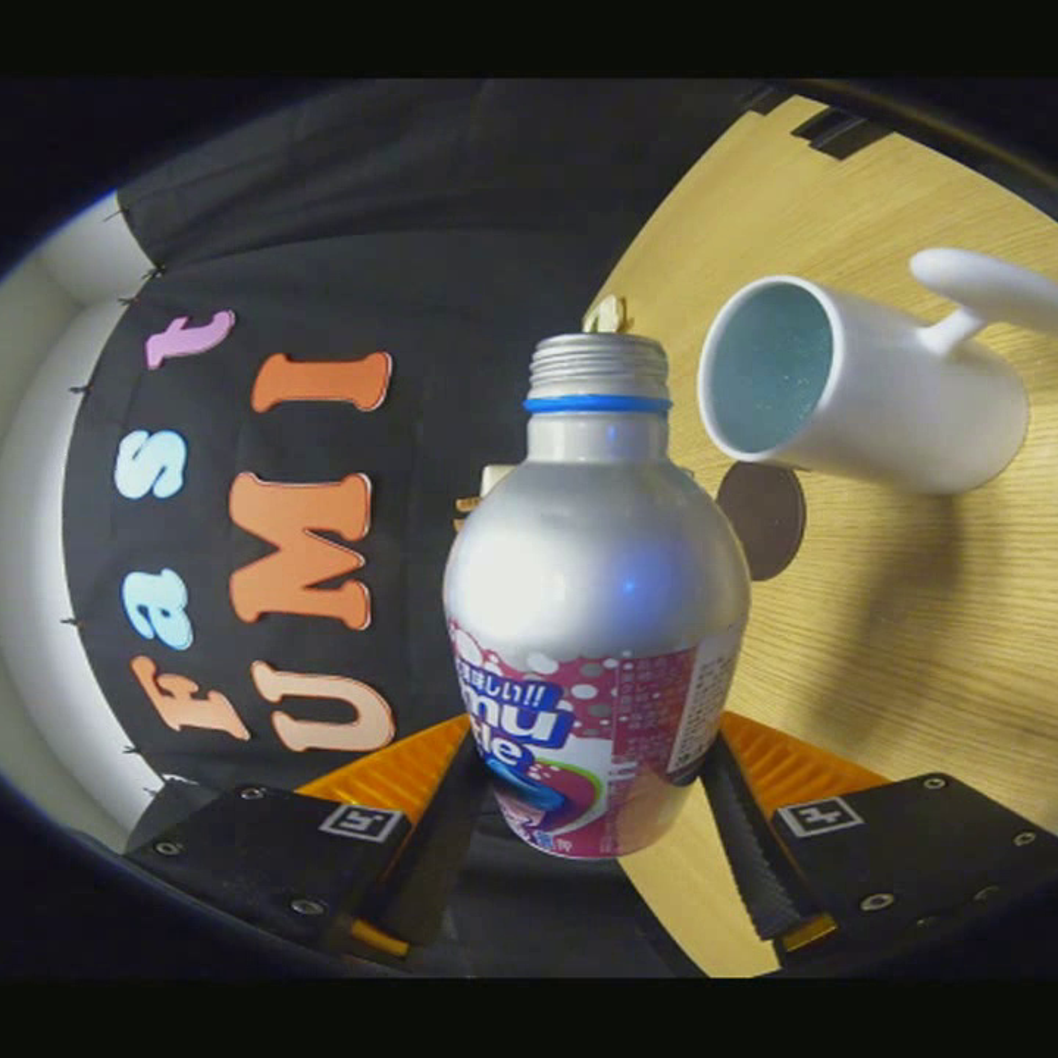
**Question:** Give me the width of the bottle at (594, 592), please. I need it in cm.
**Answer:** Measured across, the bottle at (594, 592) comes to 6.3 cm.

**Question:** Camera distance of the bottle at (594, 592) in cm?
**Answer:** The bottle at (594, 592) sits 8.4 cm from the camera.

